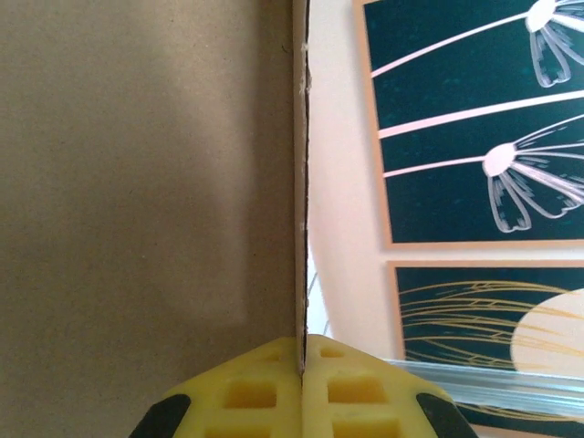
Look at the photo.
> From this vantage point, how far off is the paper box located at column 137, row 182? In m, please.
around 0.12 metres
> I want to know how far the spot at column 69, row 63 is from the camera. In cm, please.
around 13 centimetres
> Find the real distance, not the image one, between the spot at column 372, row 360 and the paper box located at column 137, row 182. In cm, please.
around 9 centimetres
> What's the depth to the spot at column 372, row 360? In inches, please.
around 3 inches
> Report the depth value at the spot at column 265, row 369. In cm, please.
around 7 centimetres
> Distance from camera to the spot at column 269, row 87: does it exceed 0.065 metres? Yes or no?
yes
